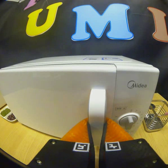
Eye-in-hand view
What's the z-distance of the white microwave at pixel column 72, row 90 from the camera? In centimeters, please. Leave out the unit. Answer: 13.1
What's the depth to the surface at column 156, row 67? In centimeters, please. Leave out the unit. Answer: 38.9
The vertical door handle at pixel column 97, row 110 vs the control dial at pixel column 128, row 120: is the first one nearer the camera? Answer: Yes.
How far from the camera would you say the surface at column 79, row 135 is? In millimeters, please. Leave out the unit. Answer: 91
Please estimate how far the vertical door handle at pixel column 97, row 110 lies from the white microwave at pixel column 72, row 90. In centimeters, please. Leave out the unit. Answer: 4.7
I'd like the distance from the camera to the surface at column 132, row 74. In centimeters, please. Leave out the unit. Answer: 10.9
